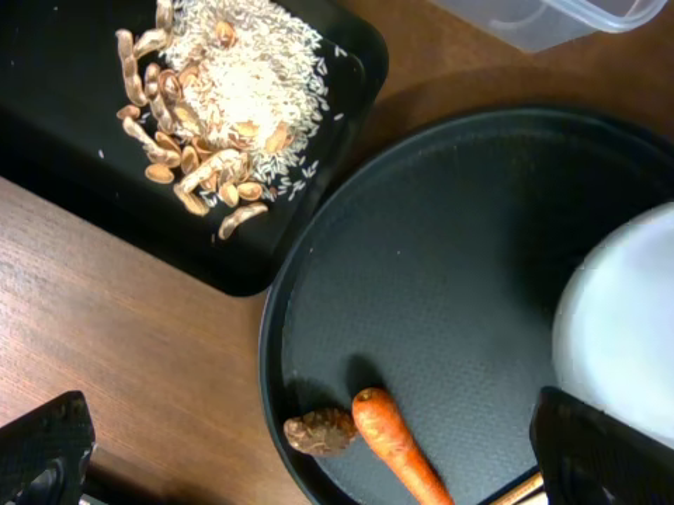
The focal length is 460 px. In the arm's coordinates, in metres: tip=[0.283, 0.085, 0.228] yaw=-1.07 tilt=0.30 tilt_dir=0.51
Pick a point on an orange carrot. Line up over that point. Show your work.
Orange carrot: at (395, 445)
Where the gripper would land: (314, 250)
Error right in the picture ≈ 0.061 m
Error up in the picture ≈ -0.138 m
Picture right, in the arm's axes = (cos(yaw), sin(yaw)) = (cos(-1.07), sin(-1.07)) = (0.480, -0.877)
Picture up, in the arm's axes = (-sin(yaw), cos(yaw)) = (0.877, 0.480)
Move = error right × picture right + error up × picture up = 0.061 × (0.480, -0.877) + (-0.138) × (0.877, 0.480) = (-0.092, -0.120) m
Goal = tip + move = (0.283, 0.085) + (-0.092, -0.120) = (0.191, -0.035) m
Length of the move = √((-0.092)² + (-0.120)²) = 0.151 m
Lined up already (within 0.02 m)? 0.151 ≥ 0.02, so no
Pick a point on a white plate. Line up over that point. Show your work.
White plate: at (673, 330)
Where the gripper would land: (314, 250)
Error right in the picture ≈ 0.220 m
Error up in the picture ≈ -0.037 m
Picture right, in the arm's axes = (cos(yaw), sin(yaw)) = (cos(-1.07), sin(-1.07)) = (0.480, -0.877)
Picture up, in the arm's axes = (-sin(yaw), cos(yaw)) = (0.877, 0.480)
Move = error right × picture right + error up × picture up = 0.220 × (0.480, -0.877) + (-0.037) × (0.877, 0.480) = (0.073, -0.211) m
Goal = tip + move = (0.283, 0.085) + (0.073, -0.211) = (0.356, -0.126) m
Length of the move = √(0.073² + (-0.211)²) = 0.223 m
Lined up already (within 0.02 m)? 0.223 ≥ 0.02, so no
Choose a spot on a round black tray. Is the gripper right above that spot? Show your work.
Round black tray: at (455, 253)
Where the gripper would land: (314, 250)
Error right in the picture ≈ 0.102 m
Error up in the picture ≈ -0.001 m
Picture right, in the arm's axes = (cos(yaw), sin(yaw)) = (cos(-1.07), sin(-1.07)) = (0.480, -0.877)
Picture up, in the arm's axes = (-sin(yaw), cos(yaw)) = (0.877, 0.480)
Move = error right × picture right + error up × picture up = 0.102 × (0.480, -0.877) + (-0.001) × (0.877, 0.480) = (0.048, -0.090) m
Goal = tip + move = (0.283, 0.085) + (0.048, -0.090) = (0.331, -0.005) m
Length of the move = √(0.048² + (-0.090)²) = 0.102 m
Lined up (within 0.02 m)? 0.102 ≥ 0.02, so no
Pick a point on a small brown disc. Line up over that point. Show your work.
Small brown disc: at (318, 432)
Where the gripper would land: (314, 250)
Error right in the picture ≈ 0.005 m
Error up in the picture ≈ -0.131 m
Picture right, in the arm's axes = (cos(yaw), sin(yaw)) = (cos(-1.07), sin(-1.07)) = (0.480, -0.877)
Picture up, in the arm's axes = (-sin(yaw), cos(yaw)) = (0.877, 0.480)
Move = error right × picture right + error up × picture up = 0.005 × (0.480, -0.877) + (-0.131) × (0.877, 0.480) = (-0.112, -0.067) m
Goal = tip + move = (0.283, 0.085) + (-0.112, -0.067) = (0.171, 0.018) m
Length of the move = √((-0.112)² + (-0.067)²) = 0.131 m
Lined up already (within 0.02 m)? 0.131 ≥ 0.02, so no
